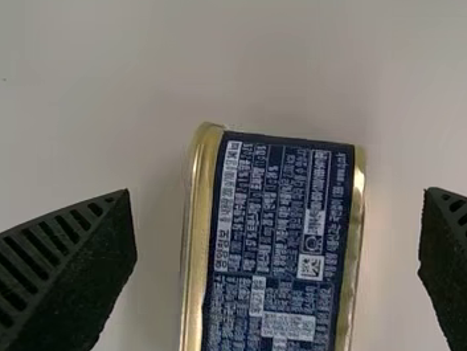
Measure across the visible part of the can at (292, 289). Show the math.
Actual size: about 5.0 cm
Edges: (183, 280), (355, 295)
Size in the image = sqrt((355 - 183)^2 + (295 - 280)^2) = 173 px
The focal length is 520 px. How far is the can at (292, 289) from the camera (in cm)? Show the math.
Depth = focal length * actual size / size in the image = 520 * 5.0 / 173 = 15.0 cm
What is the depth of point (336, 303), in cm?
14.9
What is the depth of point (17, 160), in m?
0.20
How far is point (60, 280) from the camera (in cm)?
9.9
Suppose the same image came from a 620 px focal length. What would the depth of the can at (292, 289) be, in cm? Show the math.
Depth = focal length * actual size / size in the image = 620 * 5.0 / 173 = 17.9 cm
